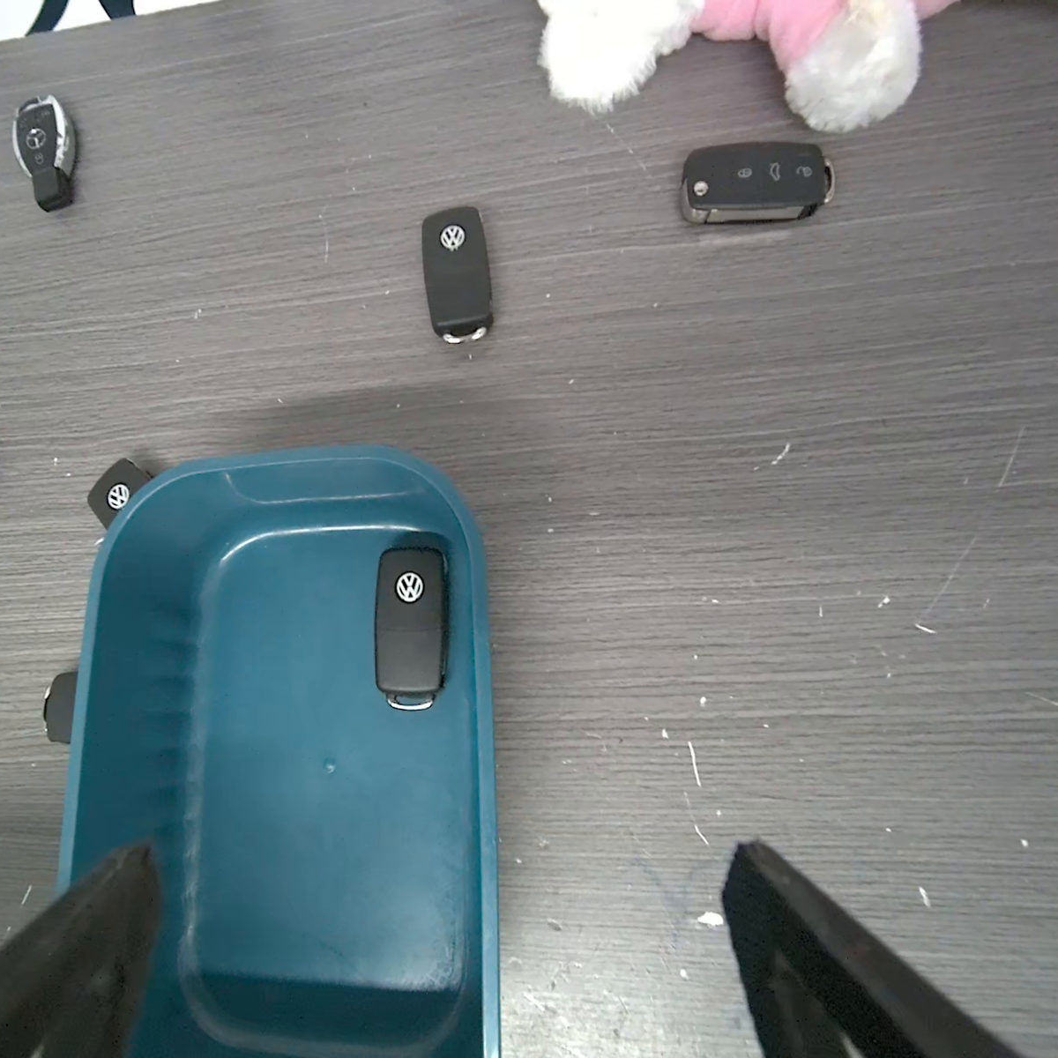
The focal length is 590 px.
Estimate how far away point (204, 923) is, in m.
0.272
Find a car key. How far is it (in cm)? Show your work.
Pixel: (746, 182)
Edges: (681, 184), (834, 179)
Size in pixels = √((834 − 681)² + (184 − 179)²) = 153 px
Real size ≈ 7.1 cm
Distance = focal length × real size / size in pixels = 590 × 7.1 / 153 = 27.4 cm
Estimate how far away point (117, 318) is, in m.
0.360
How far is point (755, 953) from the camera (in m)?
0.086
